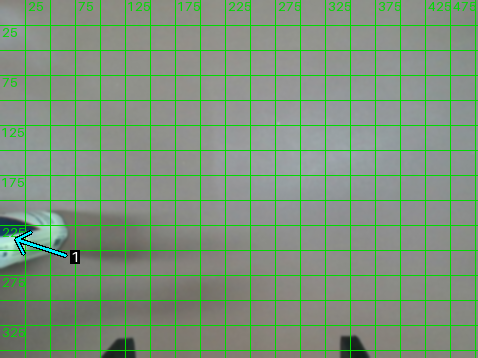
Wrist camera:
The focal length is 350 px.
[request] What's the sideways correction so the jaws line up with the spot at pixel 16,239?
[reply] Left by 31.7 centimetres
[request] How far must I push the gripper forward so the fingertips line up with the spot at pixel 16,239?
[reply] 30.7 centimetres
